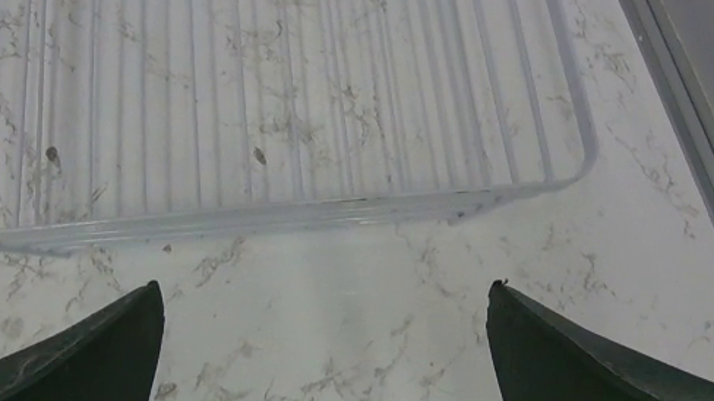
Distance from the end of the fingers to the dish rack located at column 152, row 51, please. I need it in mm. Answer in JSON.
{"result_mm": 292}
